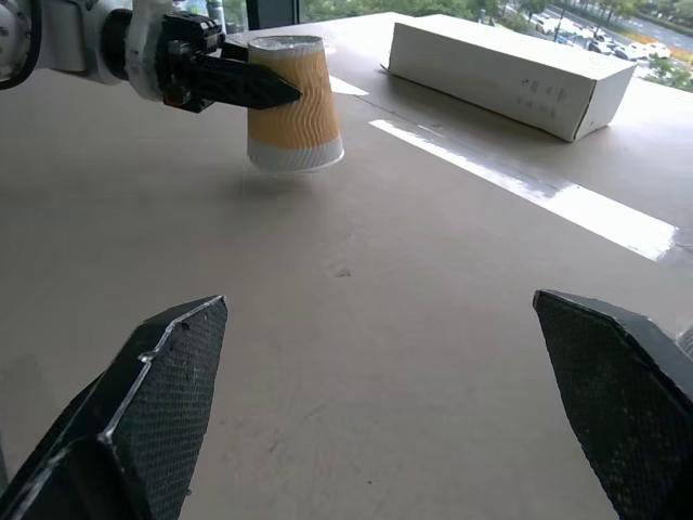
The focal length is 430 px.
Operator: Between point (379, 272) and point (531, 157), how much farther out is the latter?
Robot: 12.8 centimeters
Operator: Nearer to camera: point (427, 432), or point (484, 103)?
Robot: Point (427, 432)
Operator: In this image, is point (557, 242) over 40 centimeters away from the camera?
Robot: No
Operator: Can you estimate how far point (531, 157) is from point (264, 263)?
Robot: 27.5 centimeters
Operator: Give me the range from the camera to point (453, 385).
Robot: 20.4 centimeters
